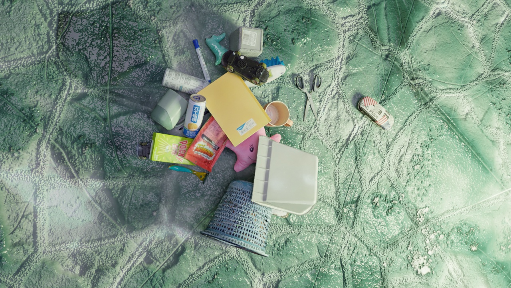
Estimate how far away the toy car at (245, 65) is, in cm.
113.5
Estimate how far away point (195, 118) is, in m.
1.11
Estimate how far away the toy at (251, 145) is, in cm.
121.6
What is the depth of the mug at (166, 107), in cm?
114.8
